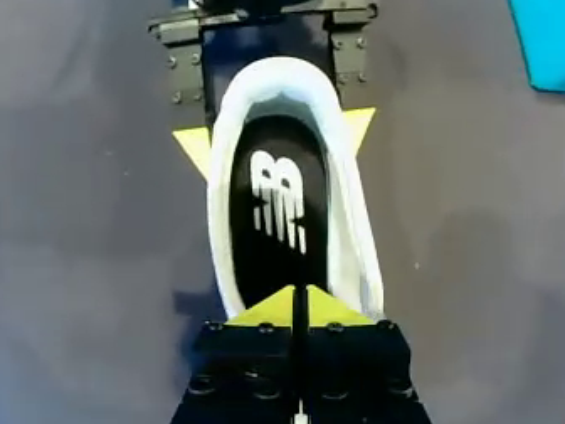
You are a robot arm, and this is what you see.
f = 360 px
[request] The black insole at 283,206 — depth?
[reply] 205 mm
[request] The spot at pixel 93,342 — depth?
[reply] 242 mm
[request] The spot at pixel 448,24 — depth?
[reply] 248 mm
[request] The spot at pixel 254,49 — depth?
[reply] 243 mm
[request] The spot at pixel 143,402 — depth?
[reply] 244 mm
